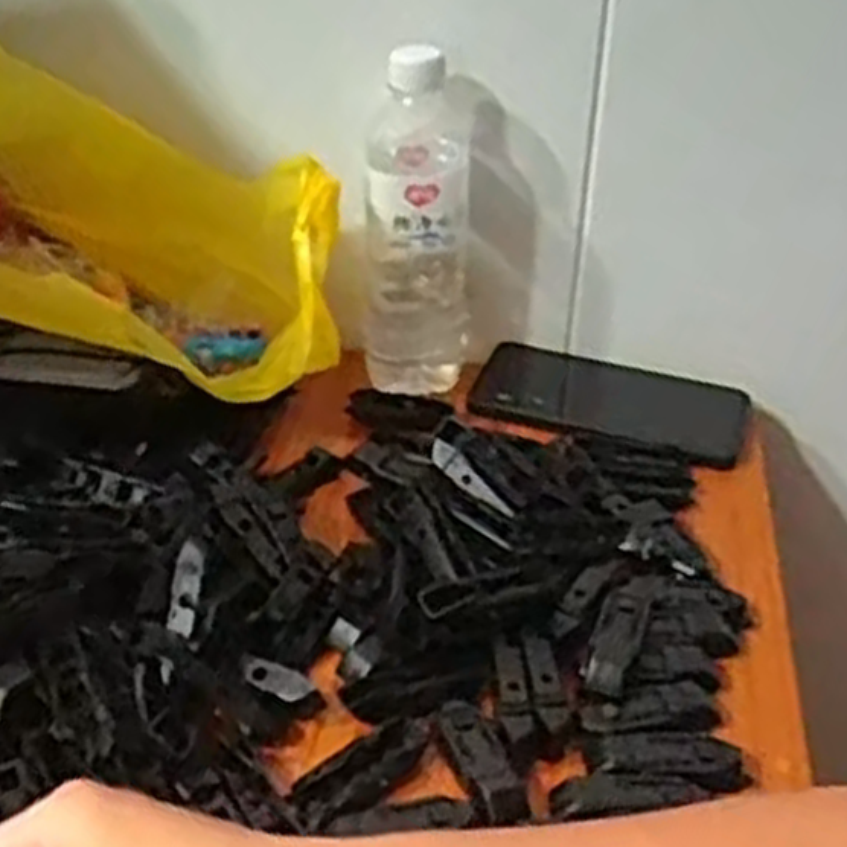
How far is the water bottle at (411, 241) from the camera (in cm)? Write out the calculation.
Edges: (420, 43), (416, 395)
Physical span ~ 21.3 cm
Span in pixels = sqrt((420 - 416)**2 + (395 - 43)**2) = 352 px
Focal length ~ 1200 px
Depth = focal length * physical span / span in pixels = 1200 * 21.3 / 352 = 72.6 cm
